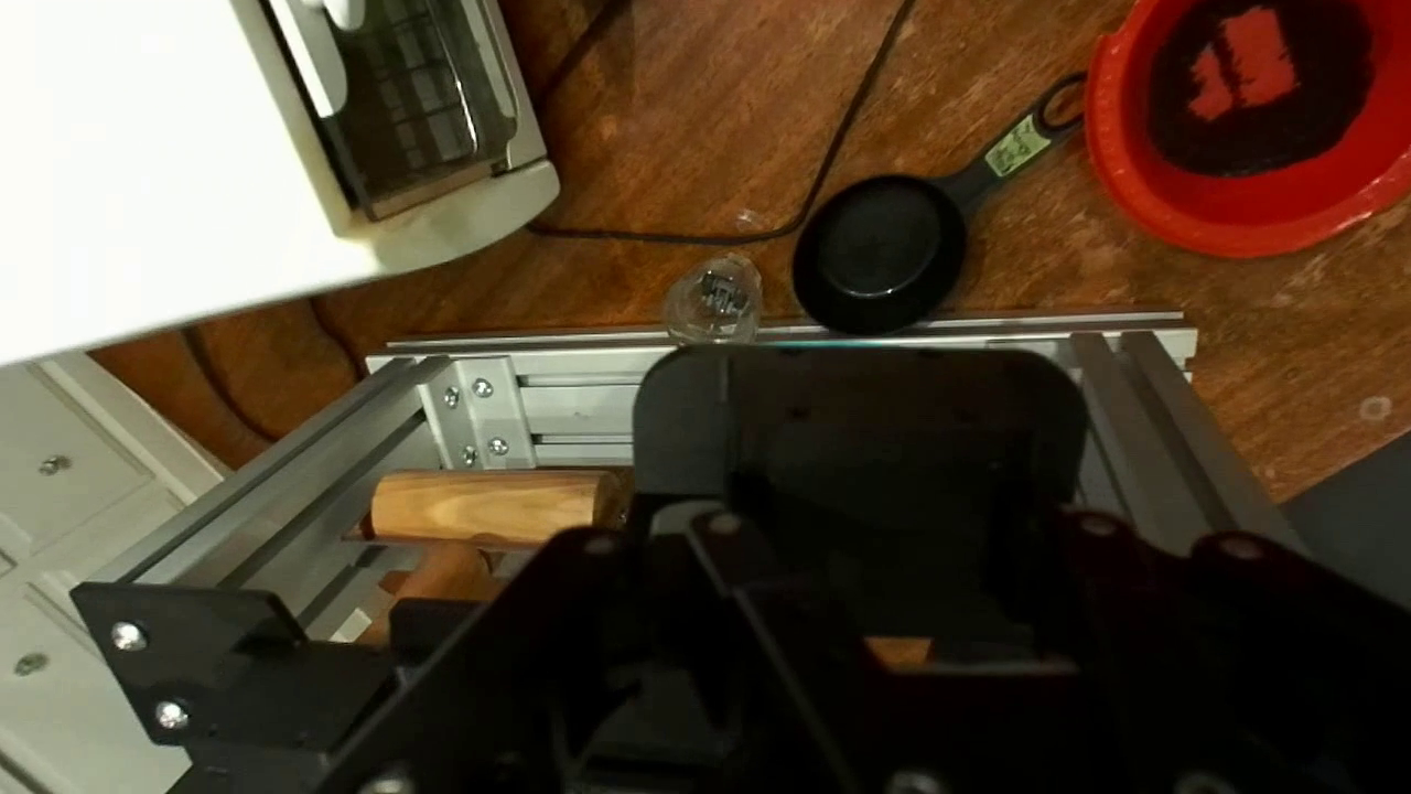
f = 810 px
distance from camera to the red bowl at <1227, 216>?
In this image, the depth of the red bowl at <1227, 216> is roughly 0.370 m.
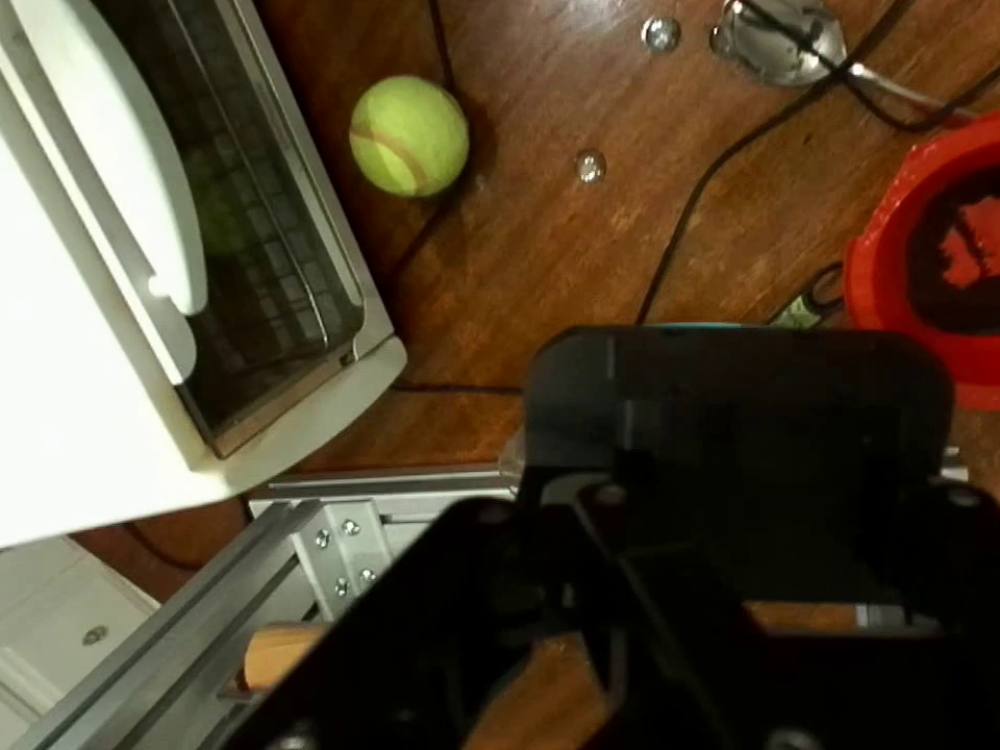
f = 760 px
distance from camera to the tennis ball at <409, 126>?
In this image, the depth of the tennis ball at <409, 126> is roughly 0.393 m.
